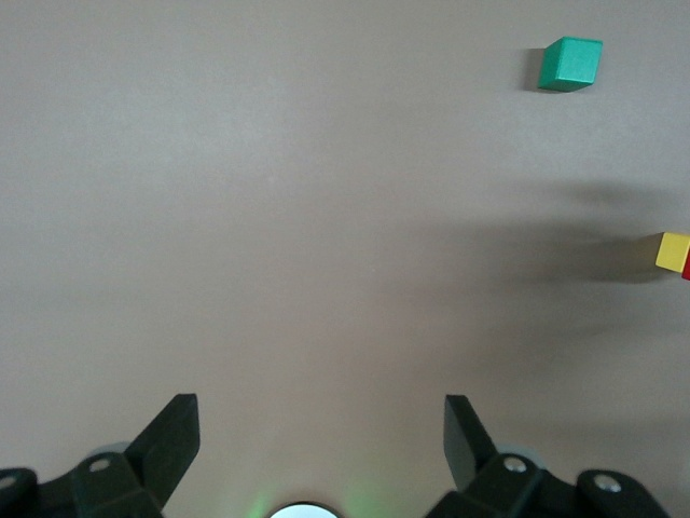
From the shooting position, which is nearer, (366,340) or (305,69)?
(305,69)

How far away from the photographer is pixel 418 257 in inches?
23.73

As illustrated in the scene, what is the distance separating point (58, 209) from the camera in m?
0.59

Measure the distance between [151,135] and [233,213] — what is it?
15.1cm

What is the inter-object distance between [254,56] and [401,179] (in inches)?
9.99

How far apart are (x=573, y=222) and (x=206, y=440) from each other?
650mm

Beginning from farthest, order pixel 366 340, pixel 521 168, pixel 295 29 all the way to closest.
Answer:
pixel 366 340, pixel 521 168, pixel 295 29

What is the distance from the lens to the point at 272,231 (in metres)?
0.60

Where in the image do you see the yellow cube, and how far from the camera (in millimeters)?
(672,253), 579 millimeters

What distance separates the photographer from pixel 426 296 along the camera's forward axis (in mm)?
614

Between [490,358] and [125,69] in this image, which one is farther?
[490,358]

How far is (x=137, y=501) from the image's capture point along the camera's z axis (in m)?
0.09

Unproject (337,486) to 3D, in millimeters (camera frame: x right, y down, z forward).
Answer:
(-17, 366, 683)

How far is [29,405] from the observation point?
0.66m

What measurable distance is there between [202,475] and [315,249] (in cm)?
42.2

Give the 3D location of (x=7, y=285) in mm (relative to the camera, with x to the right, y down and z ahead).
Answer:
(-506, 32, 615)

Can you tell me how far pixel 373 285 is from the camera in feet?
2.01

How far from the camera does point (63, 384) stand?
2.126 feet
